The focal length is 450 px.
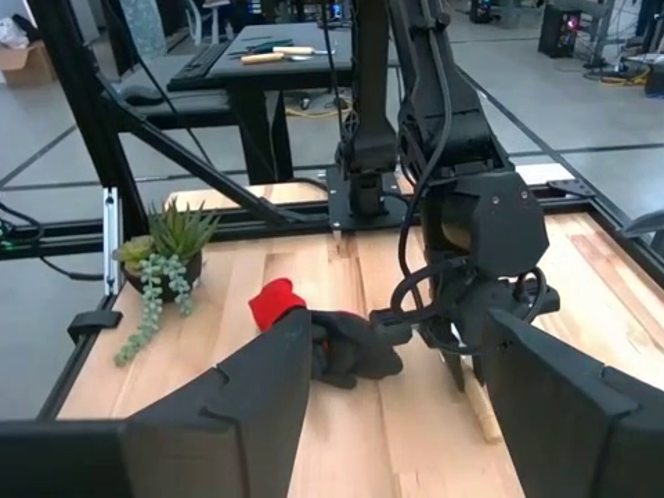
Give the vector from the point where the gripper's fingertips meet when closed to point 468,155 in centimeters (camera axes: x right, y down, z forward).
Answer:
(10.1, -9.9, 27.1)

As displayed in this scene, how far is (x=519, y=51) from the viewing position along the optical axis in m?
5.23

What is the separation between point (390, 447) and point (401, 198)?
16.47 inches

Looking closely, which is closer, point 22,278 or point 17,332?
point 17,332

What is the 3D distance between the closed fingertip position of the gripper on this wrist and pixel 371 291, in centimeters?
49.1

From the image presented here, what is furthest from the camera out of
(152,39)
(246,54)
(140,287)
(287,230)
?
(152,39)

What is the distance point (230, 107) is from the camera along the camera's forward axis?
3.644ft

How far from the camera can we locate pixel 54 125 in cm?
390.4

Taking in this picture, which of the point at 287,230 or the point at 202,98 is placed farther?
the point at 202,98

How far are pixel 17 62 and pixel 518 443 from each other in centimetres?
617.0

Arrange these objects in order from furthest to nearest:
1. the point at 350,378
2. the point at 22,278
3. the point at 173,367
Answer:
1. the point at 22,278
2. the point at 173,367
3. the point at 350,378

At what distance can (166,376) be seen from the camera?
50.5 centimetres

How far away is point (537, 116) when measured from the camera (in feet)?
11.48

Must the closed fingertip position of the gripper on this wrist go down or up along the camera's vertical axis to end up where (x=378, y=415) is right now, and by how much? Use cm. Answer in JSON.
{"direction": "down", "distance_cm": 14.7}

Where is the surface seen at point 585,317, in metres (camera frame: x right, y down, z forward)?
(0.310, 0.083, 0.525)

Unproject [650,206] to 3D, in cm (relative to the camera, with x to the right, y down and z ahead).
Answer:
(172.6, -22.8, 230.5)

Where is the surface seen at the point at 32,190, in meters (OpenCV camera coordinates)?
(-1.907, -0.375, 2.953)

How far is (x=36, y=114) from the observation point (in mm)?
4189

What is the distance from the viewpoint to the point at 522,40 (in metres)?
5.64

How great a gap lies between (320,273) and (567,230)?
15.45 inches

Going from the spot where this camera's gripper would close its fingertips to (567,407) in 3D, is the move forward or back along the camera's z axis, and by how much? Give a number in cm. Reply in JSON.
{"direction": "back", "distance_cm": 4.1}

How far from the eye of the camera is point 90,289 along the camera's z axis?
205.9 cm

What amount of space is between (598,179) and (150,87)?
252.7 cm

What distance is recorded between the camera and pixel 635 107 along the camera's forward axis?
11.551ft

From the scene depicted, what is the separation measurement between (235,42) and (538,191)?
0.96 m

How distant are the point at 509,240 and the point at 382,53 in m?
0.33
